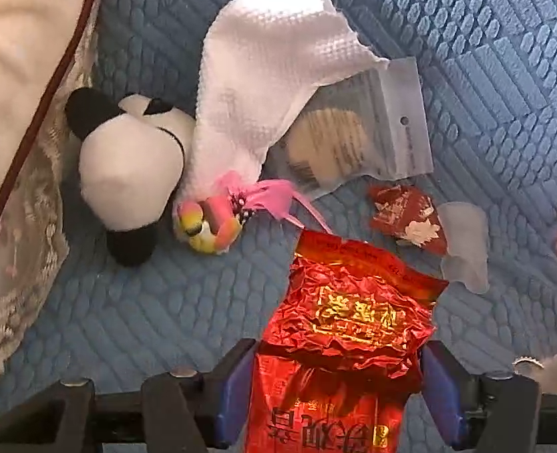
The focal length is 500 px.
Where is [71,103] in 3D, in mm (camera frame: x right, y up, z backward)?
(-110, 64, -244)

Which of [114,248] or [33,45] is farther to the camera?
[114,248]

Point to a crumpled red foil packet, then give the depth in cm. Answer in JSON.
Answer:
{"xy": [343, 350], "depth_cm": 14.6}

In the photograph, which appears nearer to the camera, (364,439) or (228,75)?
(364,439)

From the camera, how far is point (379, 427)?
0.146 metres

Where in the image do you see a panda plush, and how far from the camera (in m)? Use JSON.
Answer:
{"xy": [129, 163], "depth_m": 0.241}

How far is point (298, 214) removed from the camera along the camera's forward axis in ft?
1.055

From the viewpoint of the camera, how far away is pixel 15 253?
233 mm

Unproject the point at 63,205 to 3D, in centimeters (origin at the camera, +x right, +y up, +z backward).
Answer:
(-11.9, 1.2, -25.8)

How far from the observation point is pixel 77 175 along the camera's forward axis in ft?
0.854

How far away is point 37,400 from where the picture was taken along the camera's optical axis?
9.0cm

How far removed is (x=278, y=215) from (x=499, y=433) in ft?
0.792

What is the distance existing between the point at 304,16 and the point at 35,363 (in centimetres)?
22.8

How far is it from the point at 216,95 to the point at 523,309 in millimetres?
236

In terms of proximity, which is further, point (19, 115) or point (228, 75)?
point (228, 75)

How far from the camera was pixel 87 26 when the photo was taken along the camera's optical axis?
0.258 meters

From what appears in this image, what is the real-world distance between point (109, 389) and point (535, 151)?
30.6 cm

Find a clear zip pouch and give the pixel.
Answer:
(363, 129)

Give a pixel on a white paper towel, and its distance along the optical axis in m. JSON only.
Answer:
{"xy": [270, 69], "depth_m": 0.284}

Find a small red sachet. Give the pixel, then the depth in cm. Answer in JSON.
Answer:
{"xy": [403, 216], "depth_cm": 30.6}

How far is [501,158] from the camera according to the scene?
0.329m

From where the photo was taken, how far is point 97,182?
23.8 cm
